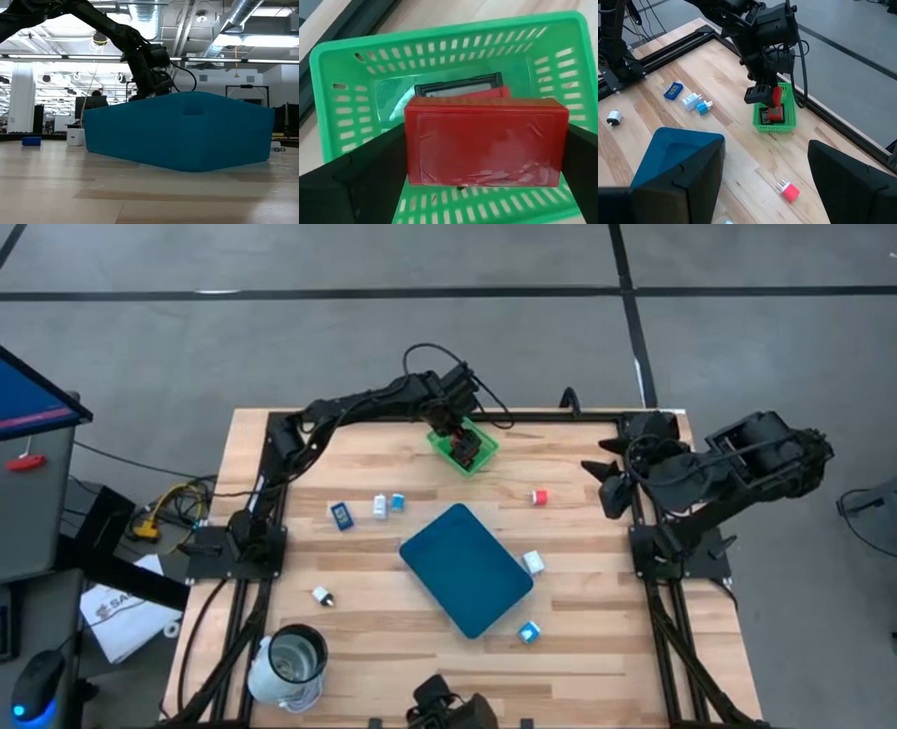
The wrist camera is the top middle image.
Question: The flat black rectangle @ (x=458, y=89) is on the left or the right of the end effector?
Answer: left

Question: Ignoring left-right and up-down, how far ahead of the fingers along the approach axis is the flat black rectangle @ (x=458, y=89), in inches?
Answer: 2.6

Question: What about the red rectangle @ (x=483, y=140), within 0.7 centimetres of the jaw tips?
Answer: No.

